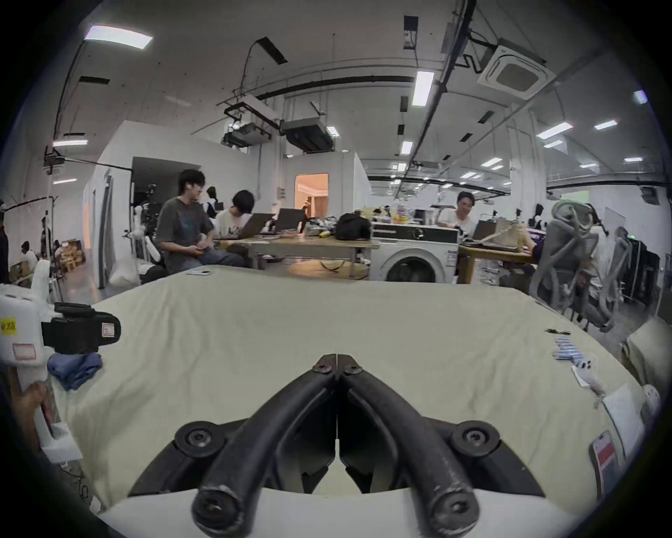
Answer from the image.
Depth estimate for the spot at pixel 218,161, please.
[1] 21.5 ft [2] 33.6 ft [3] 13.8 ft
[3] 13.8 ft
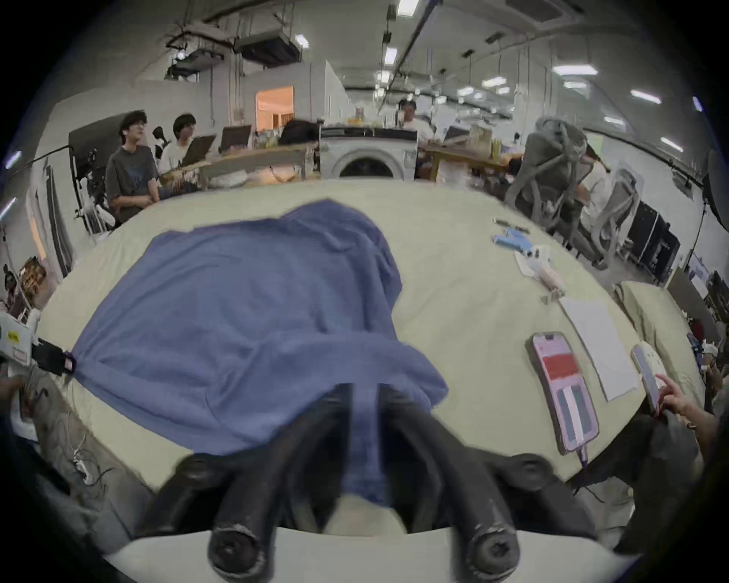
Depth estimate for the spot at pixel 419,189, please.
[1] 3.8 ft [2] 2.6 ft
[2] 2.6 ft
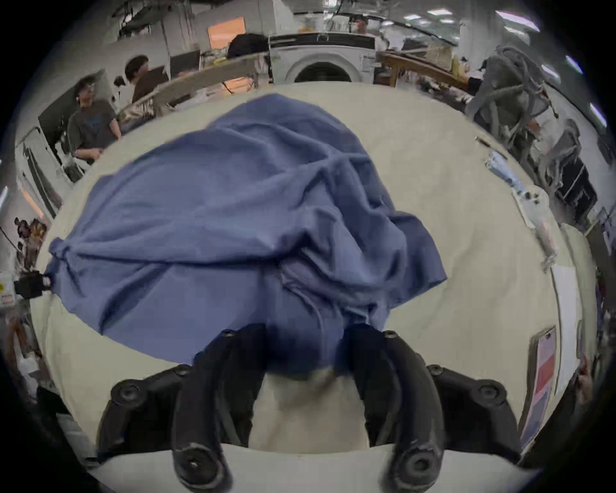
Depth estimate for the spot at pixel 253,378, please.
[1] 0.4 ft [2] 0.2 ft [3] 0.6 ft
[1] 0.4 ft
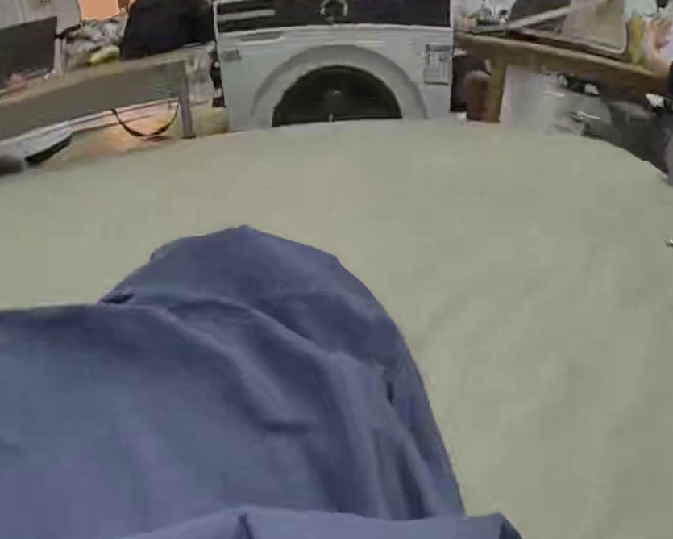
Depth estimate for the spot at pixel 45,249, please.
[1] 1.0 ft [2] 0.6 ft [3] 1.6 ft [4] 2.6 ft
[3] 1.6 ft
